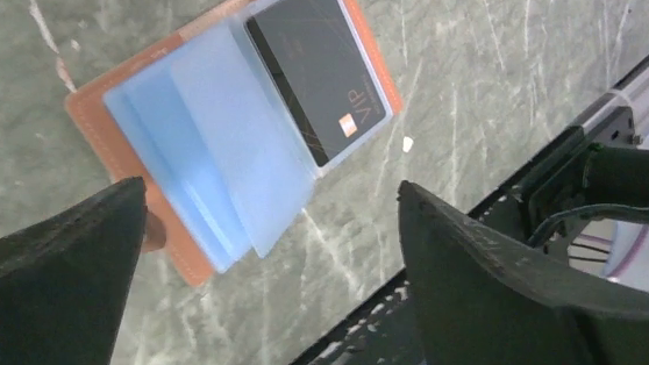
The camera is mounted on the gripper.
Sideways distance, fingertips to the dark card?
right: 1.2 cm
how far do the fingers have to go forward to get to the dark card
approx. 11.5 cm
